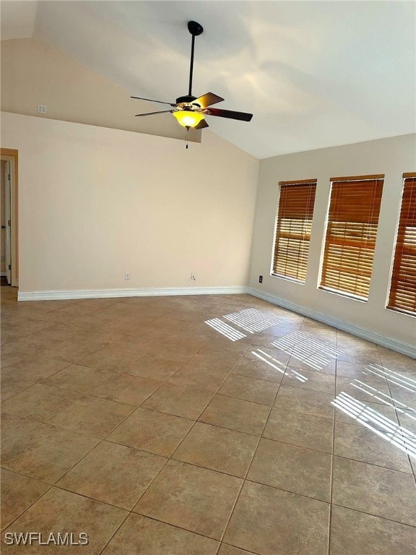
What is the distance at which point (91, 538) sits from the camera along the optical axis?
5.25 ft

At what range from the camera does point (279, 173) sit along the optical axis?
601 cm

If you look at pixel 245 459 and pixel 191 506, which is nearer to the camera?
pixel 191 506

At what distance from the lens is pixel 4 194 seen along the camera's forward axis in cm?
610

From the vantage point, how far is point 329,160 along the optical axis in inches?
197

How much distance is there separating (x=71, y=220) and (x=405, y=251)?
4.63m

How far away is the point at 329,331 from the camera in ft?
15.8

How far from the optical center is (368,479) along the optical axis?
2.09 m

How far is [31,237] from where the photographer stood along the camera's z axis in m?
5.19

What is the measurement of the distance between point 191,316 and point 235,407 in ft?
7.90

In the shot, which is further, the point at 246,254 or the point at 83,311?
the point at 246,254

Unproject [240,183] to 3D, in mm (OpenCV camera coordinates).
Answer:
(606, -1725, 6449)

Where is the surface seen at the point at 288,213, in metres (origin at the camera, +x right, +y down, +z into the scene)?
(1.36, -1.08, 5.90)

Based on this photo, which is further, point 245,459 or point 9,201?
point 9,201

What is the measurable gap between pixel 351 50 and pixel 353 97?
0.72 metres

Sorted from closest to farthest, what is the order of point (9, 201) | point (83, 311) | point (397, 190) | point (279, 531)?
point (279, 531), point (397, 190), point (83, 311), point (9, 201)

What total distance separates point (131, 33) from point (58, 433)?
4143 mm

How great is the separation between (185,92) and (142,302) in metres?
3.23

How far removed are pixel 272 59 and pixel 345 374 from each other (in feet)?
10.7

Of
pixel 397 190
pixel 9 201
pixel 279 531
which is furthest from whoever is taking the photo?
pixel 9 201

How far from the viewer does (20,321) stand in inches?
174

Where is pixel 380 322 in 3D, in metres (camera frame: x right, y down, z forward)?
(2.15, 0.56, 4.36)

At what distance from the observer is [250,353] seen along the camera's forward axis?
3912 mm
